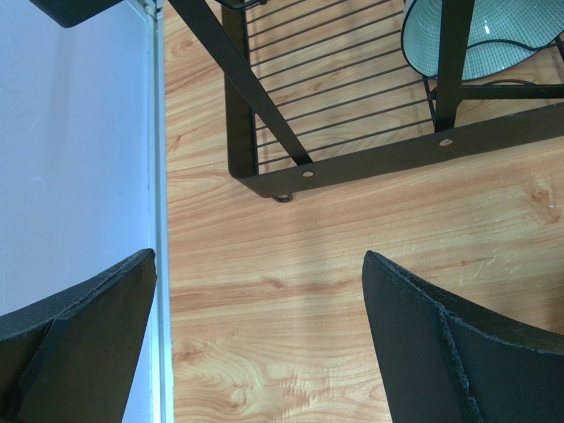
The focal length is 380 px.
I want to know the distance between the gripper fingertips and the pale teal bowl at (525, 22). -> 0.274 meters from the fingertips.
